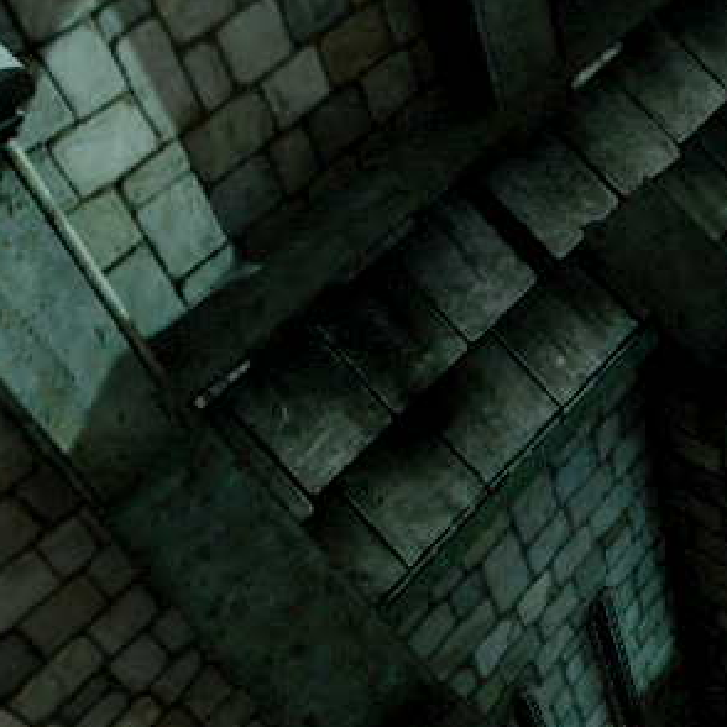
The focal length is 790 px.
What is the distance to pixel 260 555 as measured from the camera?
12.5 feet

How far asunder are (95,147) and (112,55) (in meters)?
0.42

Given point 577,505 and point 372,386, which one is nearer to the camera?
point 372,386

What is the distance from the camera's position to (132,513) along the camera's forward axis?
3.69m

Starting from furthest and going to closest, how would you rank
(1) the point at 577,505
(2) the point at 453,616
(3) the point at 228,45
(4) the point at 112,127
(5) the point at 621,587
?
(5) the point at 621,587, (1) the point at 577,505, (2) the point at 453,616, (3) the point at 228,45, (4) the point at 112,127

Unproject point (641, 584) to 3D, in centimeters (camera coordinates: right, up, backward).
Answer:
(217, -175, -657)

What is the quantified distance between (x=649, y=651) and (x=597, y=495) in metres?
2.29

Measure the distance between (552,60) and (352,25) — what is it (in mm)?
1302

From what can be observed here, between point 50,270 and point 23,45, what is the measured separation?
3.21 feet

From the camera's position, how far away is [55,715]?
436cm

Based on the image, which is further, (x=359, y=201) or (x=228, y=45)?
(x=359, y=201)

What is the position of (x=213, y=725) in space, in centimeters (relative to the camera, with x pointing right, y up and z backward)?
(-102, -241, -525)

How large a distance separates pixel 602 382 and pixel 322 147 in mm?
2113

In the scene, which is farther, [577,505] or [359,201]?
[577,505]

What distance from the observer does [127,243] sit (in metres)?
3.80

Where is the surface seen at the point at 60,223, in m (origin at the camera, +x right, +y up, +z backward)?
(-1.24, 0.57, -3.10)

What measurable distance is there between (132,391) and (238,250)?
1072 millimetres

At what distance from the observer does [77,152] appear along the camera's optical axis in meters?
3.50

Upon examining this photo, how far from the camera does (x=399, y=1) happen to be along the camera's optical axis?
14.6 feet

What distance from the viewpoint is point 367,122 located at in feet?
15.0

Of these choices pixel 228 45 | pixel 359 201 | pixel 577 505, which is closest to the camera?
pixel 228 45

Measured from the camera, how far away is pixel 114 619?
175 inches

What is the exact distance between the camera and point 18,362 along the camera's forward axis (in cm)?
318
